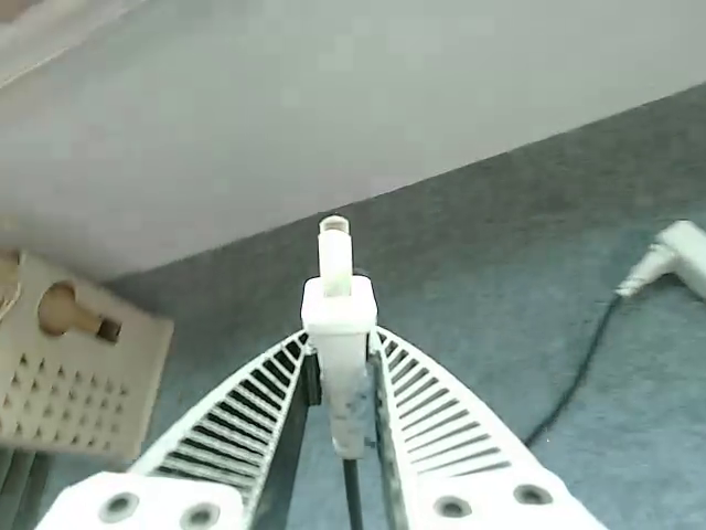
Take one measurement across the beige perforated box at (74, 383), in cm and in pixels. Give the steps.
True span ≈ 13.1 cm
Edge pixels: (65, 451), (88, 281)
Span in pixels = √((88 - 65)² + (451 - 281)²) = 172 px
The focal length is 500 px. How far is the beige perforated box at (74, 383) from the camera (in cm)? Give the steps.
Depth = focal length × true span / span in pixels = 500 × 13.1 / 172 = 38.1 cm
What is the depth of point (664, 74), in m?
0.367
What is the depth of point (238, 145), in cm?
39.7
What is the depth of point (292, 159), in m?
0.415
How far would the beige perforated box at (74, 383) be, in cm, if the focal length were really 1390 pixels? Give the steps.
Depth = focal length × true span / span in pixels = 1390 × 13.1 / 172 = 105.9 cm
